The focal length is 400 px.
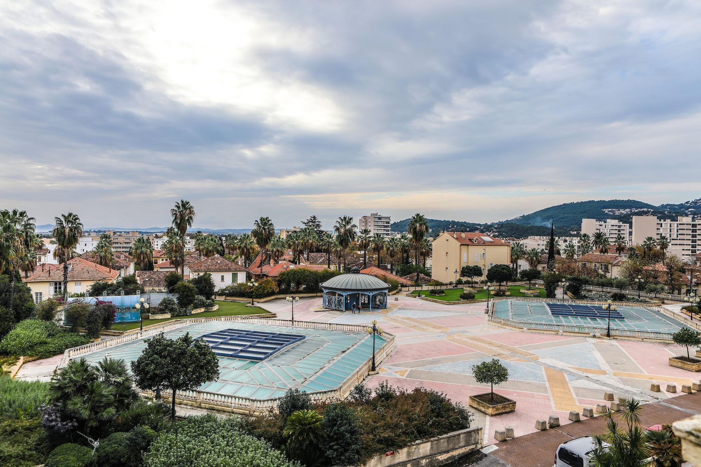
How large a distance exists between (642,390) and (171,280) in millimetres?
47841

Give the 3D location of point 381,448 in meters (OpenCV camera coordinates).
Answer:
(1.05, 7.33, 13.71)

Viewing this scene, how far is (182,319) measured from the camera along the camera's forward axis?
39031 mm

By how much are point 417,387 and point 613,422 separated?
1189 centimetres

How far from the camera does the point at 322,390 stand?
19484 mm

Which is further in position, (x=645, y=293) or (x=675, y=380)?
(x=645, y=293)

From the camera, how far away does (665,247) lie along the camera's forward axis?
79.9 metres

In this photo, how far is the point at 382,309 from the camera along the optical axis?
4841 centimetres

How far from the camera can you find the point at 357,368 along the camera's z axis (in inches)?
938

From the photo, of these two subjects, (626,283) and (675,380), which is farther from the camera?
(626,283)

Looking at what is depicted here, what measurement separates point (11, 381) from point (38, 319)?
632 inches

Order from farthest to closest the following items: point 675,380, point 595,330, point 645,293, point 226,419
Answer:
point 645,293 → point 595,330 → point 675,380 → point 226,419

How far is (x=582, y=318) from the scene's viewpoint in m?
42.2

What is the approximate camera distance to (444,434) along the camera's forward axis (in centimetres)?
1516

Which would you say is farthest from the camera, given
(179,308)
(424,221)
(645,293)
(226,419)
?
(424,221)

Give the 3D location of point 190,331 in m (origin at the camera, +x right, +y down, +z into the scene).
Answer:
(-12.42, 7.63, 31.36)

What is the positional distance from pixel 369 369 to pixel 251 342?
27.2 ft

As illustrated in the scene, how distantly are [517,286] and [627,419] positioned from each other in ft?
211

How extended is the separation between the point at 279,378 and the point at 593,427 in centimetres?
1457

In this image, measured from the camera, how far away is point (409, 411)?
1566 centimetres

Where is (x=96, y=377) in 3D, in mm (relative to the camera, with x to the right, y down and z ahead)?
(-9365, 5293, 14852)

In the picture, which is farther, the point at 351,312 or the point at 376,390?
the point at 351,312

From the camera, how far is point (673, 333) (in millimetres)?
32625
